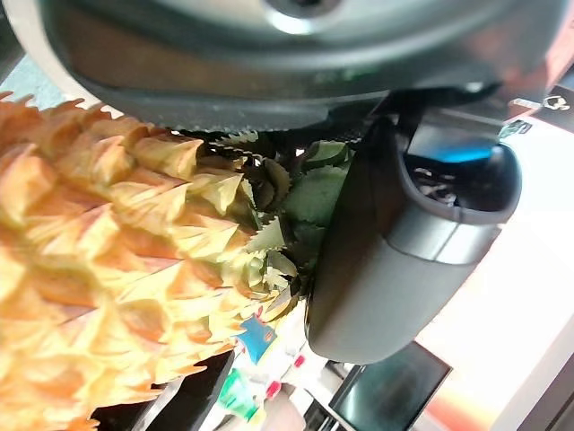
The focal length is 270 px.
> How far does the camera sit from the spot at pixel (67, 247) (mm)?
60
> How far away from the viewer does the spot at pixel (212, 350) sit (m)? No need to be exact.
0.09
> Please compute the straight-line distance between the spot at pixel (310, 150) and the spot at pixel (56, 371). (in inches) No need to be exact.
3
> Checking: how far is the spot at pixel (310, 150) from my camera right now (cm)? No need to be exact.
8
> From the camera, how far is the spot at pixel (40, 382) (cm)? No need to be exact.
6
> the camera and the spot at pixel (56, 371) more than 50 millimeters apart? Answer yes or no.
yes
